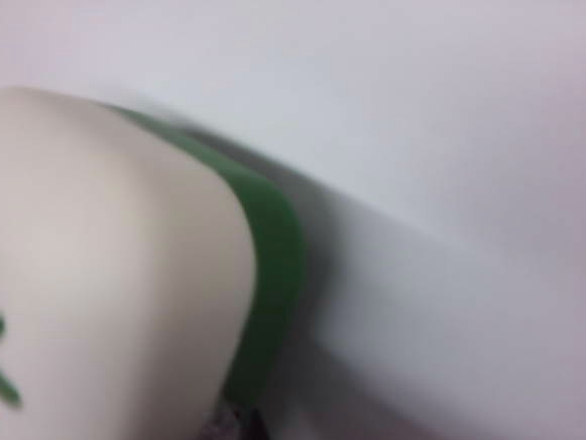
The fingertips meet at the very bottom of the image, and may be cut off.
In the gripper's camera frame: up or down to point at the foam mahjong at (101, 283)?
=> Up.
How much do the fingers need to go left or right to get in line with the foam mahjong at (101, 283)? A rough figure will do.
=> Left by 2 cm.
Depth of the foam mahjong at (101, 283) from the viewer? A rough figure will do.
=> 8 cm.
